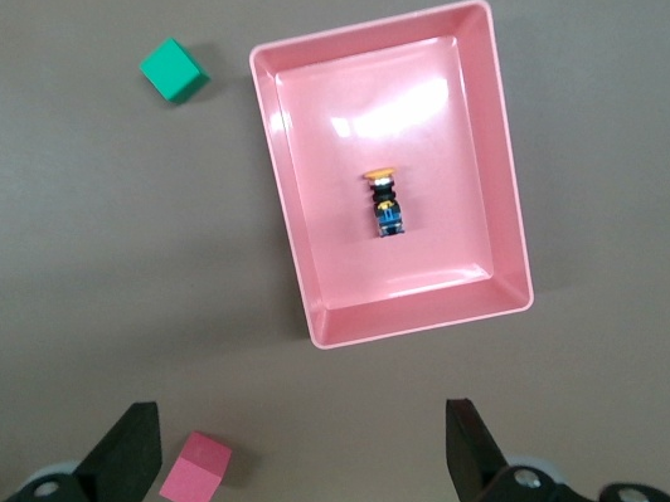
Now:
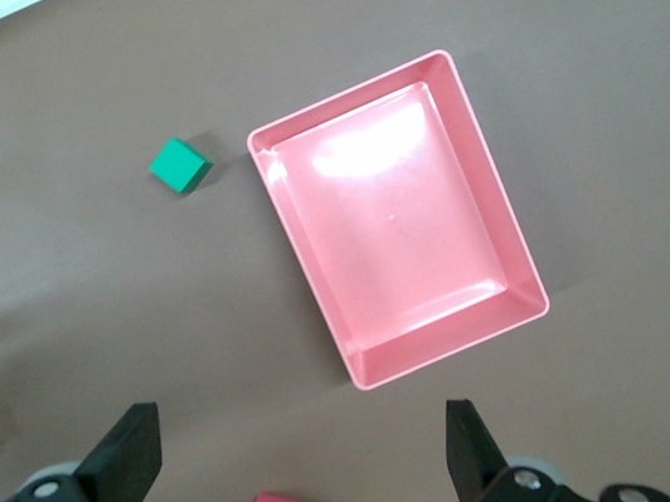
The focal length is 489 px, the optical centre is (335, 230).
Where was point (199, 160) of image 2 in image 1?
[195, 69]
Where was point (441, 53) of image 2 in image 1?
[481, 4]
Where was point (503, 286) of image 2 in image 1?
[488, 273]
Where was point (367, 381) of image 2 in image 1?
[325, 341]
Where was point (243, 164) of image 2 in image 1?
[242, 85]
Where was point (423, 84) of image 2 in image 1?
[454, 40]
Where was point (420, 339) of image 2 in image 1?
[390, 309]
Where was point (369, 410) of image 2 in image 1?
[322, 372]
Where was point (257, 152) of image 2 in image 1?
[259, 75]
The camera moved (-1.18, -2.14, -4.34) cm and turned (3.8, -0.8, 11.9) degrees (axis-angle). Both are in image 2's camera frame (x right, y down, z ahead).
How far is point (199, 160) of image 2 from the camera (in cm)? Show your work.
Same point in image 1: (195, 69)
Lens distortion: small
With the camera's turn undone = (195, 69) rotated by (-3.8, 0.8, -11.9) degrees = (178, 135)
Shift in y = 135 - 160 = -25 px
Pixels from centre = 135 - 230 = -95 px
Depth = (focal length * move down - pixels from centre * move ahead) / shift = (489 * (-2.14) - (-95) * (-4.34)) / (-25) = (-1046.46 - 412.3) / (-25) = -1458.76 / (-25) = 58.4 cm
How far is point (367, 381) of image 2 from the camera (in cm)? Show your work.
Same point in image 1: (325, 341)
Lens distortion: small
With the camera's turn undone = (325, 341) rotated by (-3.8, 0.8, -11.9) degrees = (359, 374)
Shift in x = 359 - 367 = -8 px, too small to triangulate
Depth ≈ 57.3 cm
